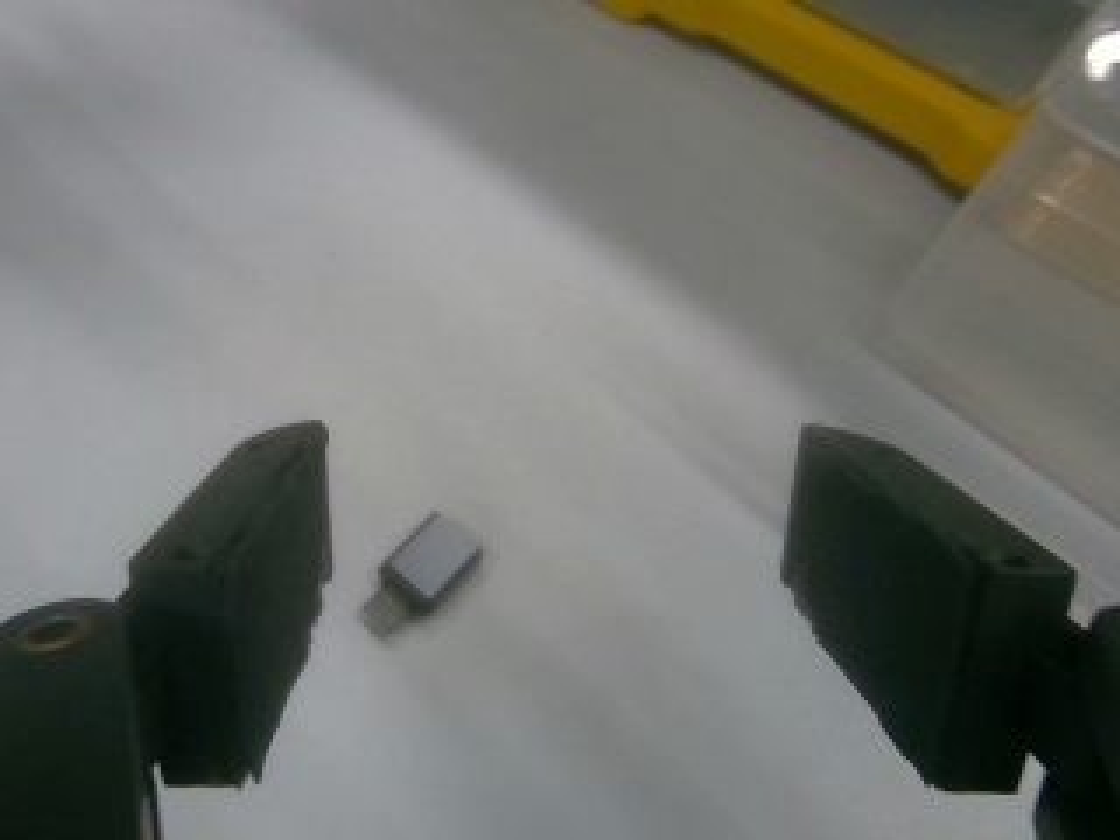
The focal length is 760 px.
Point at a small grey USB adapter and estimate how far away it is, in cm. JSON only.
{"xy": [428, 565], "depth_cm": 16.5}
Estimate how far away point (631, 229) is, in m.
0.220
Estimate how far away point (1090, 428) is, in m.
0.190
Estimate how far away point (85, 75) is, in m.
0.248
